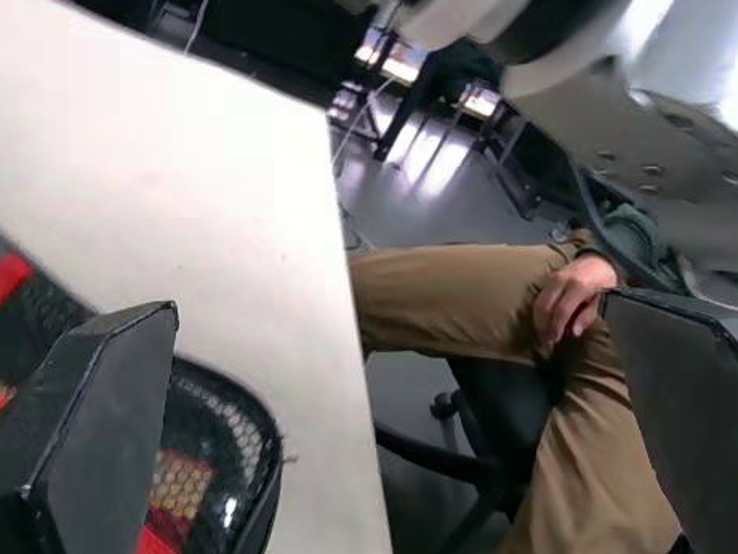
Q1. How far back from the lens is the spot at pixel (x=668, y=325) in centimeters? No need to be exact.
A1. 9 cm

Q2. Range to the spot at pixel (x=143, y=466) in centimeters? No need to be exact.
A2. 8 cm

Q3. How far off is the spot at pixel (x=730, y=290) from whoever took this picture in centimeters? No need to be exact.
A3. 19 cm

Q4. Measure how far the spot at pixel (x=668, y=325) and the spot at pixel (x=730, y=290) are from each other. Use centimeters. No need to be exact.
A4. 12 cm

Q5. Now determine: the spot at pixel (x=48, y=324) or the spot at pixel (x=325, y=240), which is farther from the camera?
A5. the spot at pixel (x=325, y=240)

Q6. closer to camera: the spot at pixel (x=642, y=305) or the spot at pixel (x=644, y=192)?
A6. the spot at pixel (x=642, y=305)

